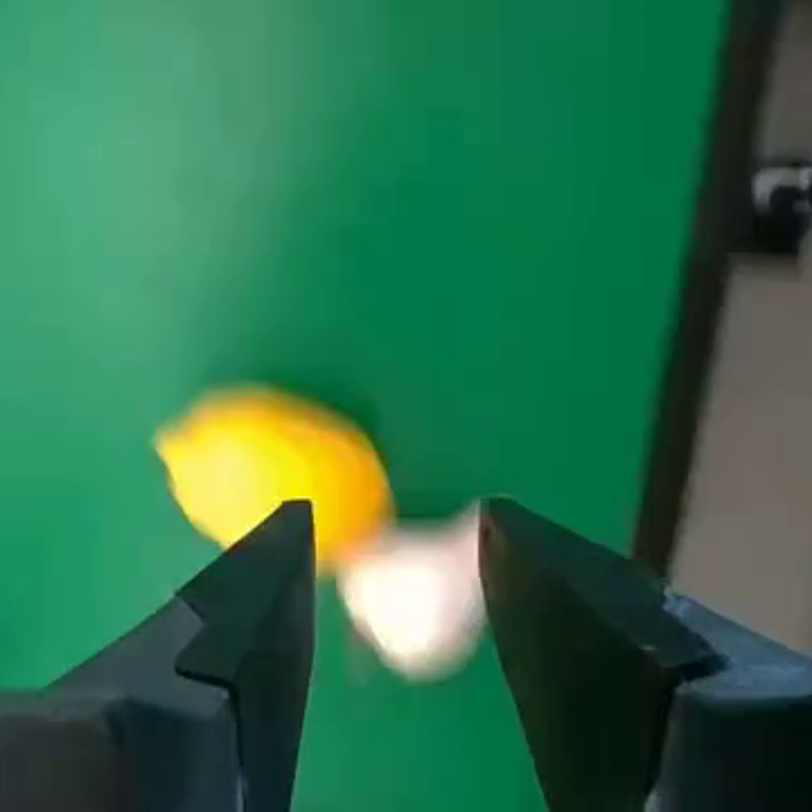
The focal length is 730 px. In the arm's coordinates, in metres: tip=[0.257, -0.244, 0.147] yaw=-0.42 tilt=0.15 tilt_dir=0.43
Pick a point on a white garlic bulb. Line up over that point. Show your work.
White garlic bulb: pixel (413, 596)
Where the gripper would land: (313, 368)
Gap right in the picture ≈ 0.029 m
Gap up in the picture ≈ -0.068 m
Picture right, in the arm's axes = (cos(yaw), sin(yaw)) = (cos(-0.42), sin(-0.42)) = (0.913, -0.408)
Picture up, in the arm's axes = (-sin(yaw), cos(yaw)) = (0.408, 0.913)
Move = gap right × picture right + gap up × picture up = 0.029 × (0.913, -0.408) + (-0.068) × (0.408, 0.913) = (-0.001, -0.074) m
New position = tip + move = (0.257, -0.244) + (-0.001, -0.074) = (0.256, -0.318) m
Length of the move = √((-0.001)² + (-0.074)²) = 0.074 m
Lined up to begin with (within 0.02 m)? 0.074 ≥ 0.02, so no
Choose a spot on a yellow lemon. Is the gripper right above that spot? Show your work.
Yellow lemon: pixel (271, 463)
Where the gripper would land: (313, 368)
Gap right in the picture ≈ -0.015 m
Gap up in the picture ≈ -0.021 m
Picture right, in the arm's axes = (cos(yaw), sin(yaw)) = (cos(-0.42), sin(-0.42)) = (0.913, -0.408)
Picture up, in the arm's axes = (-sin(yaw), cos(yaw)) = (0.408, 0.913)
Move = gap right × picture right + gap up × picture up = -0.015 × (0.913, -0.408) + (-0.021) × (0.408, 0.913) = (-0.022, -0.013) m
New position = tip + move = (0.257, -0.244) + (-0.022, -0.013) = (0.235, -0.257) m
Length of the move = √((-0.022)² + (-0.013)²) = 0.026 m
Lined up (within 0.02 m)? 0.026 ≥ 0.02, so no
